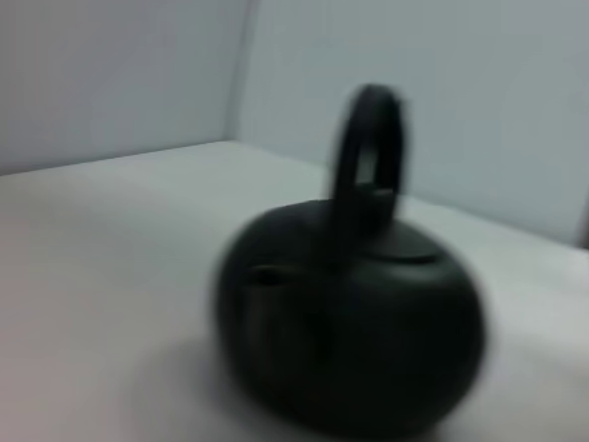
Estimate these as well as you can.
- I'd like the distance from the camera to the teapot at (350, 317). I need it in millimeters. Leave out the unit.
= 335
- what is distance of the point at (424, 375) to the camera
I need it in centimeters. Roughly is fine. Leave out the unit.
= 34
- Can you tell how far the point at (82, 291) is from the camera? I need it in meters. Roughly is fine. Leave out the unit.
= 0.45
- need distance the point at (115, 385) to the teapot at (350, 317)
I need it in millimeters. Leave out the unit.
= 113
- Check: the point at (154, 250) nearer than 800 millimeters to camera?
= yes
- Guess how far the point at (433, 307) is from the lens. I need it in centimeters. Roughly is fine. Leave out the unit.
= 34
